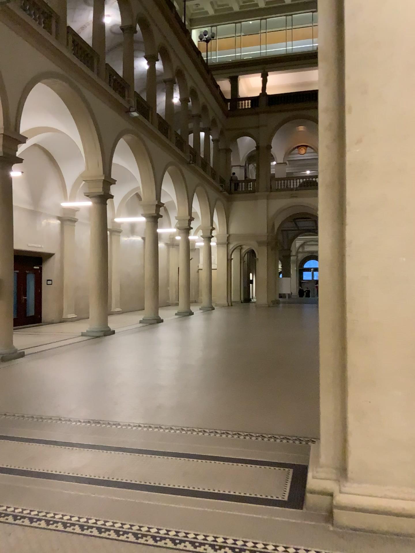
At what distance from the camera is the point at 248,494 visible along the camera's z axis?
339cm

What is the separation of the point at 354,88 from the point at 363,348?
1.73 metres

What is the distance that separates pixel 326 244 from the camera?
129 inches

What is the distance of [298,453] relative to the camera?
4.18 m

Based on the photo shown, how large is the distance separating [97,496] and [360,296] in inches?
93.7

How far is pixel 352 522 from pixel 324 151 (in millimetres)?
2486

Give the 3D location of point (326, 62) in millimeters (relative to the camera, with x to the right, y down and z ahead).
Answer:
(856, -1487, 3287)

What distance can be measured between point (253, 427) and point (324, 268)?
2.27 m

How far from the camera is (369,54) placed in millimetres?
3049

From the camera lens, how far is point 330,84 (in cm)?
326

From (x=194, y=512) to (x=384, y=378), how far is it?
1576 mm

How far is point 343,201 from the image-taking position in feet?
10.2

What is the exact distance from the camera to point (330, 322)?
3238 millimetres

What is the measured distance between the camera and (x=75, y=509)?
318 centimetres

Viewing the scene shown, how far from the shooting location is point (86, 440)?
4512 millimetres

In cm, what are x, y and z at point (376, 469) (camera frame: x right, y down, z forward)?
(110, 129, 299)

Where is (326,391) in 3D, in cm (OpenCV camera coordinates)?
(84, 85, 322)

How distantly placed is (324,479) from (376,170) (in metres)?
2.12
